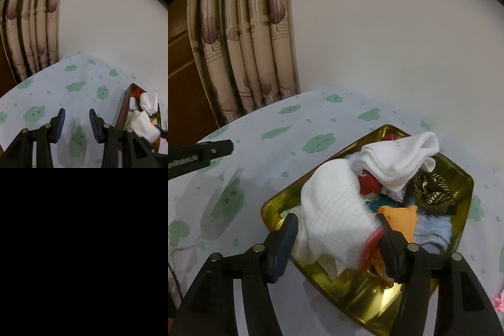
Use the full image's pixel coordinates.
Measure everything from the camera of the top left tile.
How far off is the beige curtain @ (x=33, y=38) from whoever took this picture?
40.6 cm
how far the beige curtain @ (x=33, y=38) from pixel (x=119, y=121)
65.0 cm
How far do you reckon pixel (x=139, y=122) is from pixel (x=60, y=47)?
68.4 cm
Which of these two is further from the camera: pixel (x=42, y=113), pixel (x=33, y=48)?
pixel (x=33, y=48)
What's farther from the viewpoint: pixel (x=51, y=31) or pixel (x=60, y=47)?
pixel (x=60, y=47)
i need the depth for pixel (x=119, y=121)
18.2 cm
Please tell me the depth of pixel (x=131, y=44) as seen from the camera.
32.6 cm
